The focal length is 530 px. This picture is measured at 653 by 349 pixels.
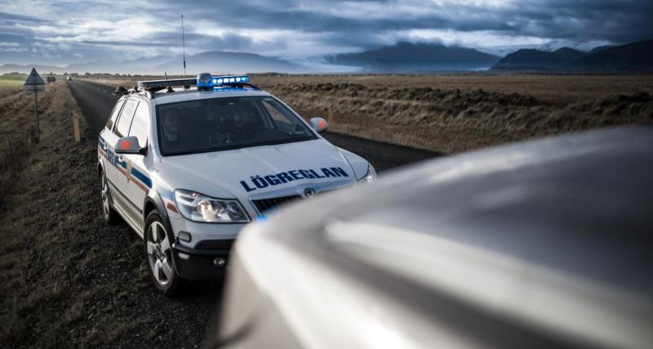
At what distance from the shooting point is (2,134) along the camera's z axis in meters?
23.1

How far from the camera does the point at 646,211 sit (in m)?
0.89

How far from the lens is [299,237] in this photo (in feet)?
4.07

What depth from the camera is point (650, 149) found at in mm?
1169

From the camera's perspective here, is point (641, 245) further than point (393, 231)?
No

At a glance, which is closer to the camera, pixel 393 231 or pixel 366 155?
pixel 393 231

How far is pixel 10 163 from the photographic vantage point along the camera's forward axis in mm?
14031

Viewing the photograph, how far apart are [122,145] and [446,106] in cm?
2058

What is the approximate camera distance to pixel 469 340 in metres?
0.77

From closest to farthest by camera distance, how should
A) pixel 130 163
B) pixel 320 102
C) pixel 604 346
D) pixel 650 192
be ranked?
pixel 604 346 < pixel 650 192 < pixel 130 163 < pixel 320 102

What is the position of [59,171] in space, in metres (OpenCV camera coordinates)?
(-6.03, -0.07, 11.93)

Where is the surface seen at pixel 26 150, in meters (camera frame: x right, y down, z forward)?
(-9.45, -0.75, 16.67)

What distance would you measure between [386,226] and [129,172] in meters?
4.77

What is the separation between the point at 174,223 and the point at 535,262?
365 centimetres

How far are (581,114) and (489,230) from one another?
21297mm

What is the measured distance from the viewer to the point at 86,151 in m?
13.9

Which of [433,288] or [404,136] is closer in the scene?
[433,288]

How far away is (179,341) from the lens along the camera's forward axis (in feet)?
12.6

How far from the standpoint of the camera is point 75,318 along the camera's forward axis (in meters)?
4.34

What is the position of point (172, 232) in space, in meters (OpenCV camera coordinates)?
(-1.20, 0.45, 4.14)

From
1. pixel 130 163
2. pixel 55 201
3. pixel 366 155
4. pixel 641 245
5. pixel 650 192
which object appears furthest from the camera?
pixel 366 155

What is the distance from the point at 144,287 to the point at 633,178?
4.56 m

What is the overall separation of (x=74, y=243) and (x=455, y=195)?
20.1ft
